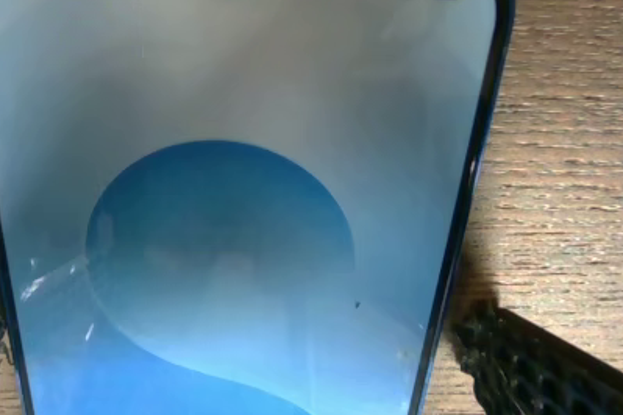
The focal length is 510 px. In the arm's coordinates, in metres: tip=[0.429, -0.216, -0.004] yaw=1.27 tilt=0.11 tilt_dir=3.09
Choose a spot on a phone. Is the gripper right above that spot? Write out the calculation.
Phone: at (231, 86)
Where the gripper would land: (239, 331)
Offset right in the picture: about 0.000 m
Offset up in the picture: about 0.048 m
Picture right, in the arm's axes = (cos(yaw), sin(yaw)) = (cos(1.27), sin(1.27)) = (0.296, 0.955)
Picture up, in the arm's axes = (-sin(yaw), cos(yaw)) = (-0.955, 0.296)
Move = offset right * picture right + offset up * picture up = 0.000 * (0.296, 0.955) + 0.048 * (-0.955, 0.296) = (-0.046, 0.014) m
Target = tip + move = (0.429, -0.216) + (-0.046, 0.014) = (0.383, -0.202) m
Distance to move = sqrt((-0.046)^2 + 0.014^2) = 0.048 m
Lined up (within 0.02 m)? 0.048 >= 0.02, so no
